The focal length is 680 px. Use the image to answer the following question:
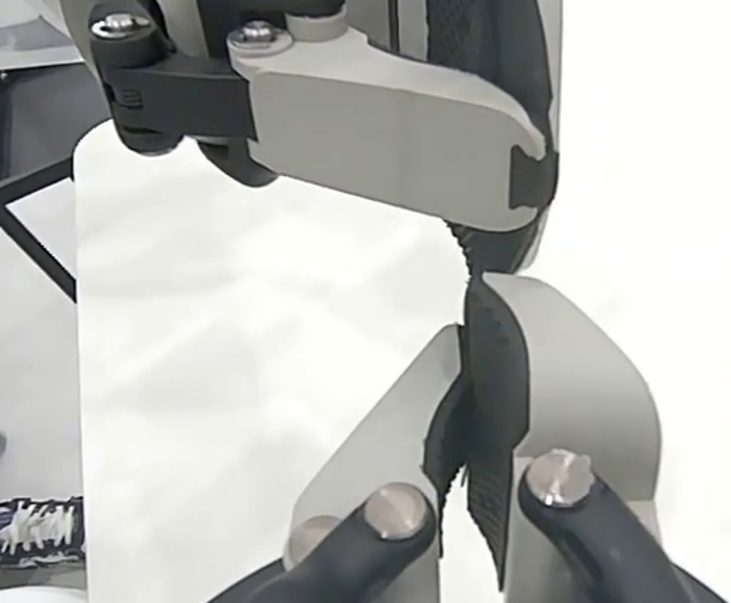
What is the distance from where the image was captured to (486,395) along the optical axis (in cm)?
11.3

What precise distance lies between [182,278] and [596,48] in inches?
11.77

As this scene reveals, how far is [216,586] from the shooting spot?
294 mm

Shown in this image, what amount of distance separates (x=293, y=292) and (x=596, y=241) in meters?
0.164

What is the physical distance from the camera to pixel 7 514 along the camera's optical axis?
96.1 centimetres

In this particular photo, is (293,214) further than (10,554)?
No

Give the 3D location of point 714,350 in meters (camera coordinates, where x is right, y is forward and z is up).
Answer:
(0.154, 0.287, -0.027)

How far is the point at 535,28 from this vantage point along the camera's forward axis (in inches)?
3.72

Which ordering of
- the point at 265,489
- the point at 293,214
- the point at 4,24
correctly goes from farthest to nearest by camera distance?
the point at 293,214, the point at 265,489, the point at 4,24

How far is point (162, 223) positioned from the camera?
0.449 metres

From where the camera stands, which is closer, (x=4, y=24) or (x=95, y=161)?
(x=4, y=24)

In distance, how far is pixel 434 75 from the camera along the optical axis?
0.326 ft

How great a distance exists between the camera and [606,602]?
0.074 m

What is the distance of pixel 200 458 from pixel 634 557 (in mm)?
285

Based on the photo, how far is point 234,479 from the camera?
0.324m

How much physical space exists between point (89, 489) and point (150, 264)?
13.8cm

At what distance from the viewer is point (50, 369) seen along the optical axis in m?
1.286

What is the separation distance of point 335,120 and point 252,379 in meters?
0.265

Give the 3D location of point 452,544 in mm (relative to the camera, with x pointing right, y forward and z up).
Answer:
(33, 274, -101)

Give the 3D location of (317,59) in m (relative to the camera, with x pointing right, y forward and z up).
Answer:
(-0.008, 0.107, 0.036)

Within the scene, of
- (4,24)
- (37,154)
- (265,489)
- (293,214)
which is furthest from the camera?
(37,154)

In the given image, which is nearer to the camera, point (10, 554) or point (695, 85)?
point (695, 85)

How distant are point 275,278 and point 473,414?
0.287 meters
